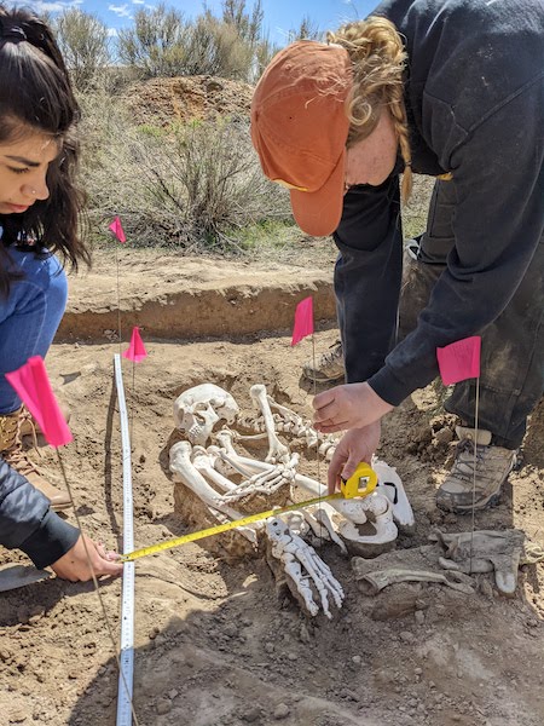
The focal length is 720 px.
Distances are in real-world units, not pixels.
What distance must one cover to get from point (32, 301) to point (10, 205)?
0.45 m

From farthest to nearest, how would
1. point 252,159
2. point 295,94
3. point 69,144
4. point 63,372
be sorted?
point 252,159, point 63,372, point 69,144, point 295,94

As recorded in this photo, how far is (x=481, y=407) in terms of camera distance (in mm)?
2955

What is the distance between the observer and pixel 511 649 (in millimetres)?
2295

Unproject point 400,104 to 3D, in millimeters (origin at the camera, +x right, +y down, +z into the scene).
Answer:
(343, -687, 1925)

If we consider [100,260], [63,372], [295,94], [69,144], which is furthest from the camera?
[100,260]

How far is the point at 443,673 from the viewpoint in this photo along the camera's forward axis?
2.20 m

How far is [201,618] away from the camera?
7.99ft

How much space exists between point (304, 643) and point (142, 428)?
1617mm

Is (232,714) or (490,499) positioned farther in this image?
(490,499)

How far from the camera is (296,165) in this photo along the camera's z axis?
1890 millimetres

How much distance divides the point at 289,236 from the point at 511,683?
441cm

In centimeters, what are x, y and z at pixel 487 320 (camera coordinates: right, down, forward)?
(63, -13, 212)

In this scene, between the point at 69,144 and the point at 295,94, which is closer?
the point at 295,94

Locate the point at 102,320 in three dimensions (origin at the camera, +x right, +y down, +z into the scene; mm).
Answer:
(-1030, -260, 4383)

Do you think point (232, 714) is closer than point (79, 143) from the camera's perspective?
Yes

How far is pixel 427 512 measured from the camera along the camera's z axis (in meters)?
3.03

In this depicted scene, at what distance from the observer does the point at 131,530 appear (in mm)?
2730

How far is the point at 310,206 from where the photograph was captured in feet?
6.65

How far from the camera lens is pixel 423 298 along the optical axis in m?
3.24

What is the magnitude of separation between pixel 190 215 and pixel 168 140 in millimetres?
2747

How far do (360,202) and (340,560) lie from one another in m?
1.30

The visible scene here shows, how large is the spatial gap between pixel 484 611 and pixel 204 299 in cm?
270
